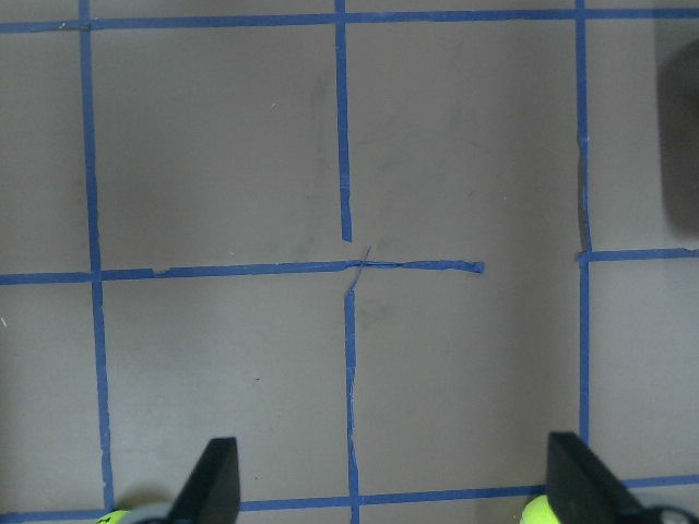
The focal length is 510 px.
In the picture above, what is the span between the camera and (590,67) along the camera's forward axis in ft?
1.64

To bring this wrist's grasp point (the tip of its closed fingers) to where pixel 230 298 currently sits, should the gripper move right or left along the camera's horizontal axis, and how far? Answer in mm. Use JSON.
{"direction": "left", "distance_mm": 129}

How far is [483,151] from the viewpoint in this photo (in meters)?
0.50

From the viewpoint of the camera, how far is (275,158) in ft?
1.61

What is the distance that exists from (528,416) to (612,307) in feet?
0.46

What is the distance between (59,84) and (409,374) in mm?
437

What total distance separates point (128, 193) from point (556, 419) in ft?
1.57

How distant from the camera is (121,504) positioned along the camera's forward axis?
49.7 cm

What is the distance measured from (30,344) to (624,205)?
1.966 ft

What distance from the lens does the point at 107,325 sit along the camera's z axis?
0.49 m

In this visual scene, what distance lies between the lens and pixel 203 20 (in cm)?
48.2

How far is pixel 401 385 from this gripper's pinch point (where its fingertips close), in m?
0.35

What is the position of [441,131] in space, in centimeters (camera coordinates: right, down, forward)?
(8.9, -12.9, 49.6)

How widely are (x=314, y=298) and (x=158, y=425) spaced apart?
196mm

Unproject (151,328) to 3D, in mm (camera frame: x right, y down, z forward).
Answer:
(-194, 62, 492)

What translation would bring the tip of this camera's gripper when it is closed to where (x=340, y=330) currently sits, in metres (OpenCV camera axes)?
(-0.023, 0.008, 0.339)

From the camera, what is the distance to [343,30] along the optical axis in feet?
1.60

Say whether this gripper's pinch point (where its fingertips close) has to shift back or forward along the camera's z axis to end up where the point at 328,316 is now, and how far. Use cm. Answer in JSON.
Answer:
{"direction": "forward", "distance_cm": 33.8}

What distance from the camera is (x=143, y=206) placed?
487 millimetres

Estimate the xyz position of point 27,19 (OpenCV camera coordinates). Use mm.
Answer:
(-305, -232, 475)

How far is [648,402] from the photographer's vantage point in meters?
0.52

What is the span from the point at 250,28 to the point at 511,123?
0.882 ft
